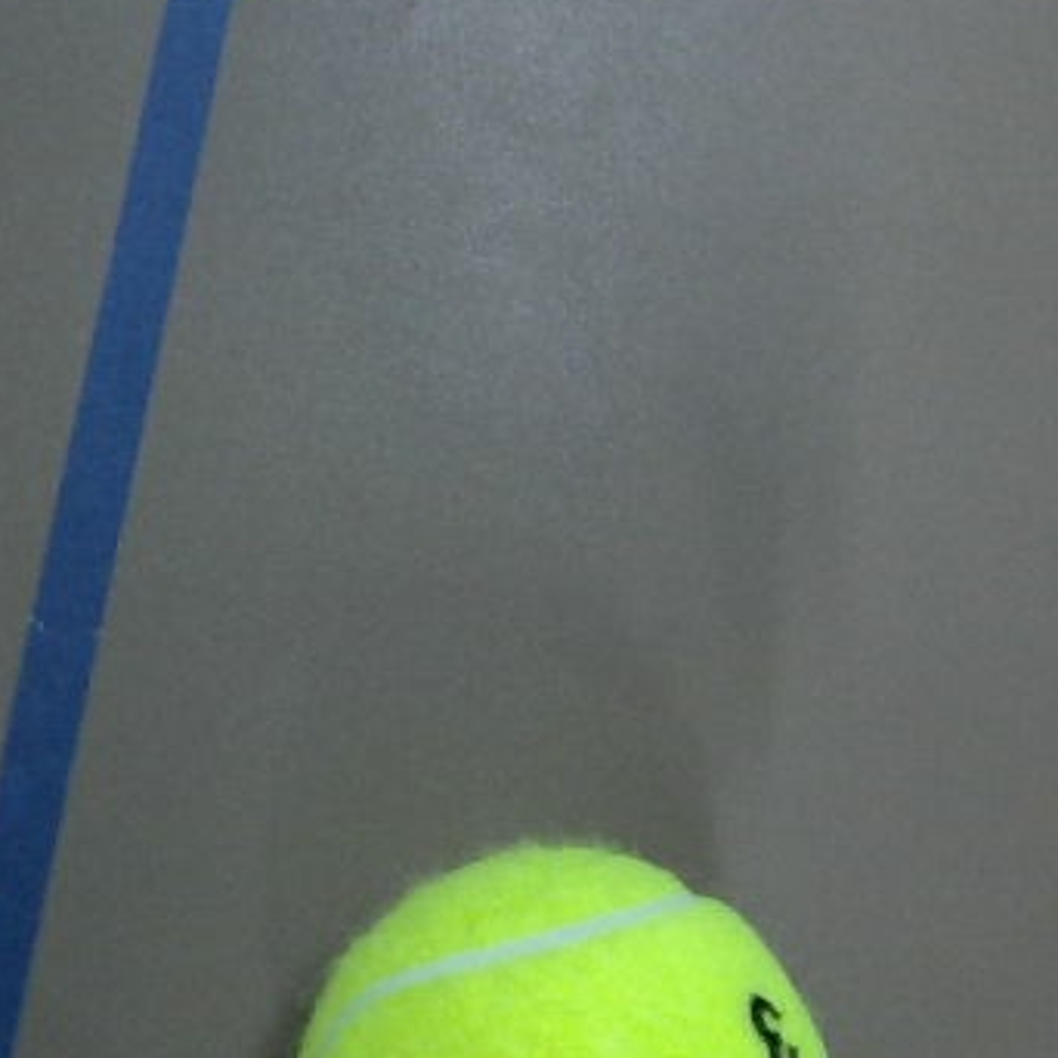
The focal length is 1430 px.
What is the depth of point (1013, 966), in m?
0.230
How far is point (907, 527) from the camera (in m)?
0.241
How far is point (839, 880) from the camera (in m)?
0.227
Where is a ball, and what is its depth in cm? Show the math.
Position in the image: (558, 994)
Edges: (323, 993), (796, 993)
Size in pixels = 796 - 323 = 473 px
Physical size: about 5.9 cm
Distance from the camera = focal length * physical size / size in pixels = 1430 * 5.9 / 473 = 17.8 cm
